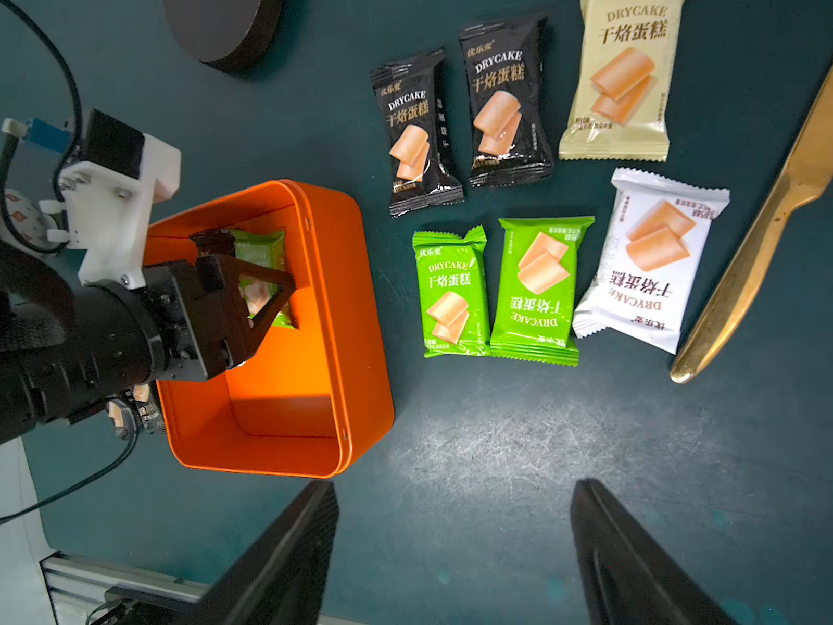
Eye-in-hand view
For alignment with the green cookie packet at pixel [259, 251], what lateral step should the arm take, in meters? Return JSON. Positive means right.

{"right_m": -0.154}

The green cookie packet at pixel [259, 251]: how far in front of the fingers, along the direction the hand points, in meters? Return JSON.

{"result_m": 0.212}

